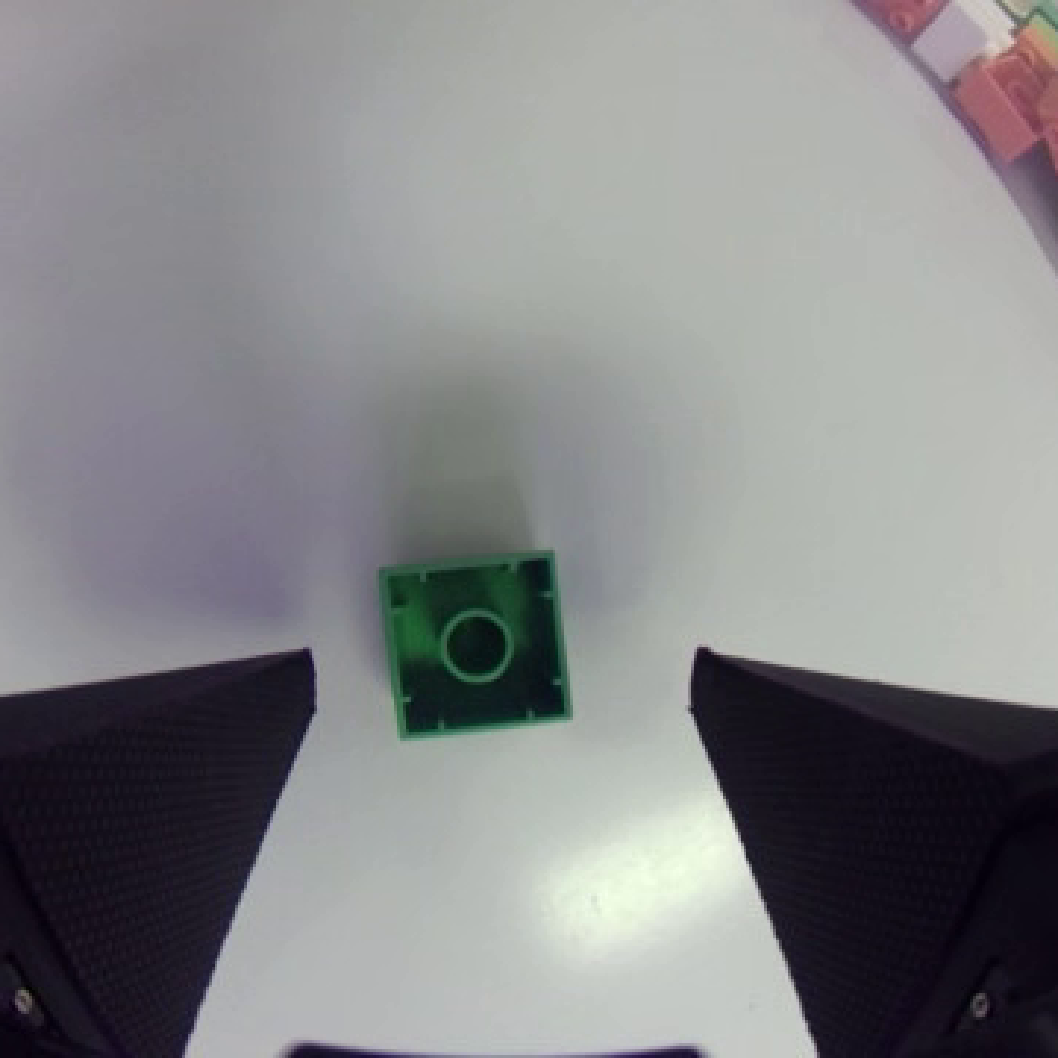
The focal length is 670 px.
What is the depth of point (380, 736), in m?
0.135
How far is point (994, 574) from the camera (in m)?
0.152
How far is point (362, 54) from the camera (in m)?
0.152
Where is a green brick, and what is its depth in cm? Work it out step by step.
Position in the image: (468, 612)
Edge pixels: (466, 562), (486, 728)
Span in pixels = sqrt((486 - 466)^2 + (728 - 562)^2) = 167 px
Actual span ≈ 3.3 cm
Depth = focal length * actual span / span in pixels = 670 * 3.3 / 167 = 13.2 cm
